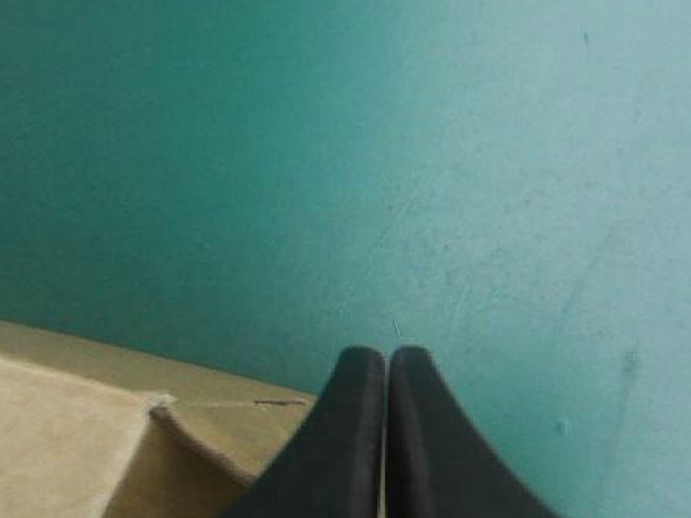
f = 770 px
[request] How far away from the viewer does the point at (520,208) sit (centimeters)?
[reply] 32.9 cm, roughly.
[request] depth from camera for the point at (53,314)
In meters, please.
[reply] Roughly 0.368 m.
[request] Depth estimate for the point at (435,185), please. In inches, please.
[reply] I'd estimate 13.3 in.
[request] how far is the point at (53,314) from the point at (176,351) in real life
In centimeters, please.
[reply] Around 6.4 cm.
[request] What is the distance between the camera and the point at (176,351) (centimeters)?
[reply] 35.3 cm.
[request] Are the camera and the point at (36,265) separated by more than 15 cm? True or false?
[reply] True.
